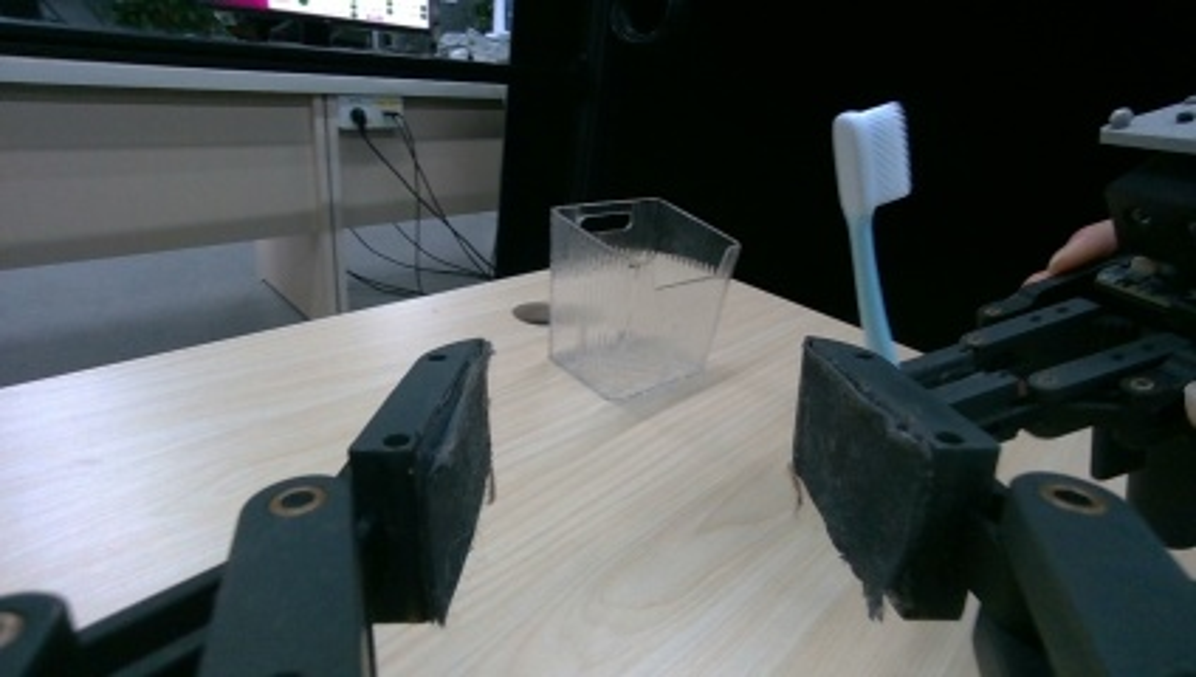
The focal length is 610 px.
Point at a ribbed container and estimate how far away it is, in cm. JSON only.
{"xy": [644, 294], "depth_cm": 38.6}
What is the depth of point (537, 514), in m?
0.319
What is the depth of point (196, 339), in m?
1.678
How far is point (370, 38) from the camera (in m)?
1.822
